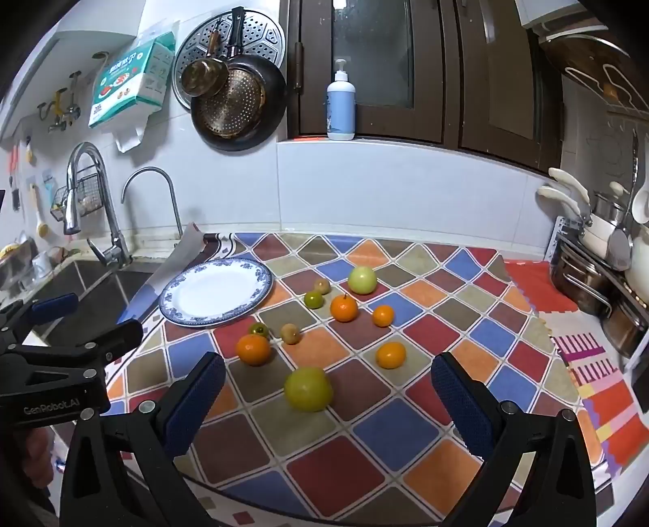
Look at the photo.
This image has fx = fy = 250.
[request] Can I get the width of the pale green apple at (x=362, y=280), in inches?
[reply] That'd be about 2.0 inches.
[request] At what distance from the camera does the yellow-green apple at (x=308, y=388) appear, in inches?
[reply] 9.0 inches or so.
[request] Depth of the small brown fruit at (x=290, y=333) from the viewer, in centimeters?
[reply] The depth is 32.3 centimeters.
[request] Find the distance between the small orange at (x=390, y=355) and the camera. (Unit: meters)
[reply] 0.285 meters.
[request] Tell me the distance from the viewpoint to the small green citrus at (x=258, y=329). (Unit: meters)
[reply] About 0.323 meters.
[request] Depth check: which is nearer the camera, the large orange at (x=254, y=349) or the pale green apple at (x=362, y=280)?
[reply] The large orange is closer to the camera.
